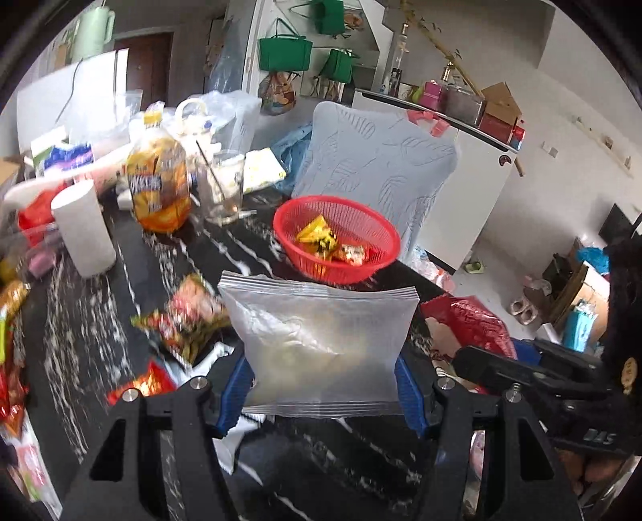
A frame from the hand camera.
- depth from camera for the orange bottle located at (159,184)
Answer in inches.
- Depth: 11.3 in.
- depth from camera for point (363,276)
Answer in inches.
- Looks like 12.1 in.
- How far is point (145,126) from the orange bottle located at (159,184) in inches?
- About 3.8 in, straight-line.
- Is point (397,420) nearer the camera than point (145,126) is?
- Yes
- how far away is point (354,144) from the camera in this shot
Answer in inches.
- It's about 24.2 in away.
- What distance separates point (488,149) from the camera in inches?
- Its depth is about 41.5 in.
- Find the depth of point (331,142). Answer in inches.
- The camera is 25.1 in from point (331,142).
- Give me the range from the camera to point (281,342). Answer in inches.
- Looks like 3.9 in.
